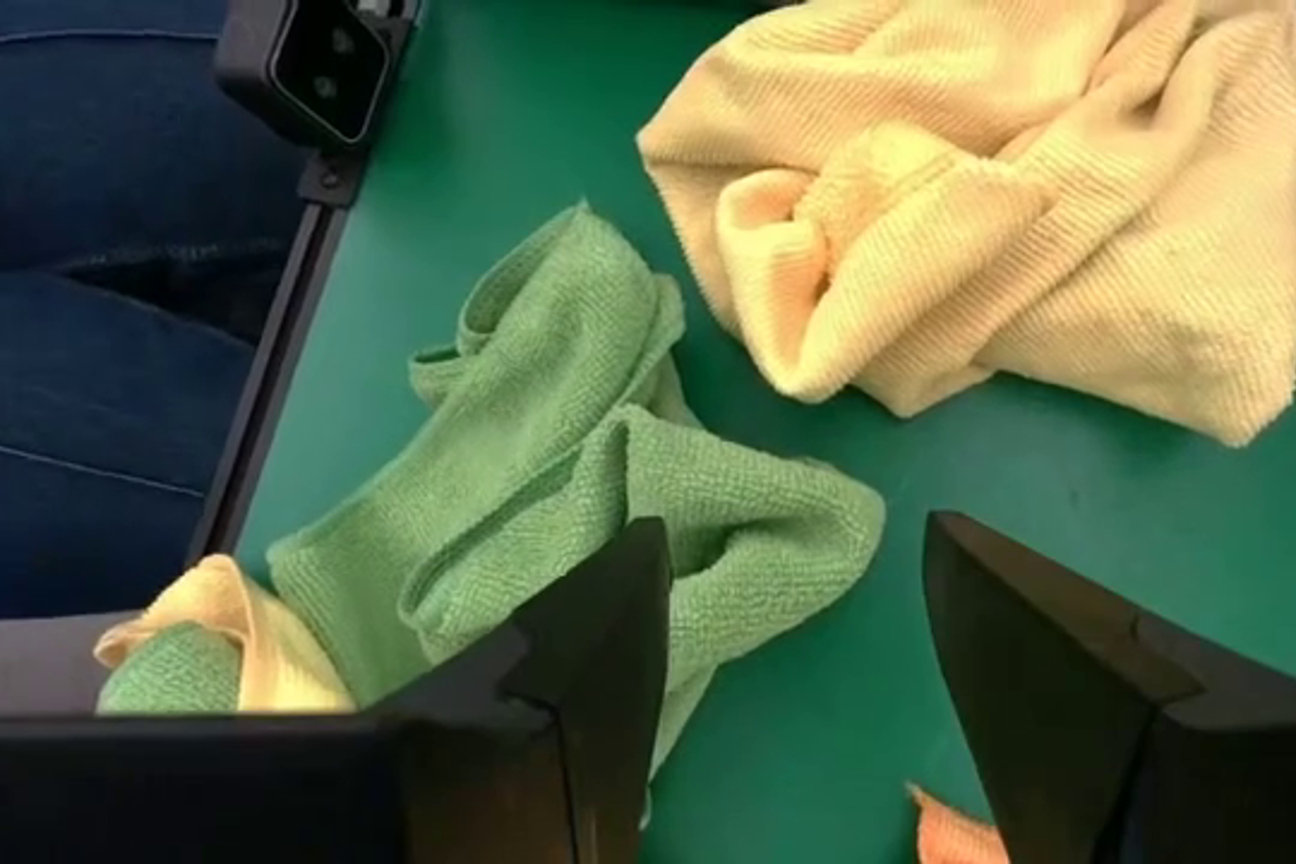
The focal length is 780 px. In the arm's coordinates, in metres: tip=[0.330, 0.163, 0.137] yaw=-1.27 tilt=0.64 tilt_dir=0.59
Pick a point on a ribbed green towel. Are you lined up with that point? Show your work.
Ribbed green towel: pixel (562, 447)
Spot straight below the gripper: (829, 589)
Offset right in the picture ≈ -0.070 m
Offset up in the picture ≈ 0.037 m
Picture right, in the arm's axes = (cos(yaw), sin(yaw)) = (cos(-1.27), sin(-1.27)) = (0.296, -0.955)
Picture up, in the arm's axes = (-sin(yaw), cos(yaw)) = (0.955, 0.296)
Move = offset right * picture right + offset up * picture up = -0.070 * (0.296, -0.955) + 0.037 * (0.955, 0.296) = (0.015, 0.078) m
New position = tip + move = (0.330, 0.163) + (0.015, 0.078) = (0.345, 0.241) m
Length of the move = sqrt(0.015^2 + 0.078^2) = 0.079 m
Lined up (within 0.02 m)? 0.079 >= 0.02, so no
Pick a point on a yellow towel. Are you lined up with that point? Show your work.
Yellow towel: pixel (990, 183)
Spot straight below the gripper: (829, 589)
Offset right in the picture ≈ 0.040 m
Offset up in the picture ≈ 0.088 m
Picture right, in the arm's axes = (cos(yaw), sin(yaw)) = (cos(-1.27), sin(-1.27)) = (0.296, -0.955)
Picture up, in the arm's axes = (-sin(yaw), cos(yaw)) = (0.955, 0.296)
Move = offset right * picture right + offset up * picture up = 0.040 * (0.296, -0.955) + 0.088 * (0.955, 0.296) = (0.096, -0.012) m
New position = tip + move = (0.330, 0.163) + (0.096, -0.012) = (0.426, 0.151) m
Length of the move = sqrt(0.096^2 + (-0.012)^2) = 0.097 m
Lined up (within 0.02 m)? 0.097 >= 0.02, so no
